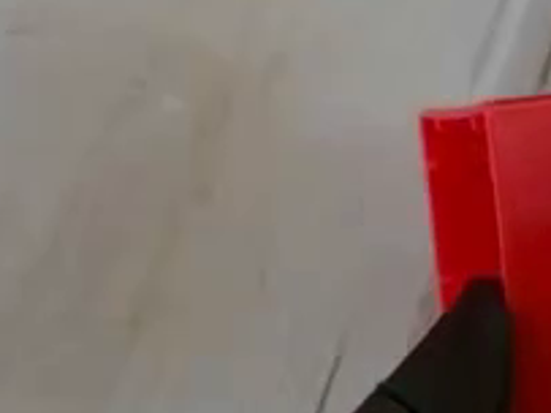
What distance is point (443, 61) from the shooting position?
0.514 ft

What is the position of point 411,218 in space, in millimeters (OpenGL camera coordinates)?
(24, -2, -158)

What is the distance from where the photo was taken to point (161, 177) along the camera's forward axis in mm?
154

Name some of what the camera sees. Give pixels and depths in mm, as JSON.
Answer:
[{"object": "table", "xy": [33, 69], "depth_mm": 152}]

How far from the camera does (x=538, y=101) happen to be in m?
0.094

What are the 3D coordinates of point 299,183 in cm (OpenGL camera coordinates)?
(0.5, 0.4, -15.6)

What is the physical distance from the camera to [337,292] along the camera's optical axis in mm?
158

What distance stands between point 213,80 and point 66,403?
0.187 ft

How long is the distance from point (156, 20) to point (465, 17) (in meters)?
0.053

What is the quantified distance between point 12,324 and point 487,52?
0.091m

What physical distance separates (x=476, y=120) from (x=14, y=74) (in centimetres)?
8.1

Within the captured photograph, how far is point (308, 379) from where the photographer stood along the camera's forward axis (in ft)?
0.518

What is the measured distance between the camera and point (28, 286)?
0.504 ft

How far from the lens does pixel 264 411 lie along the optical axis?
158 mm

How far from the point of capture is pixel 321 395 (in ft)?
0.519
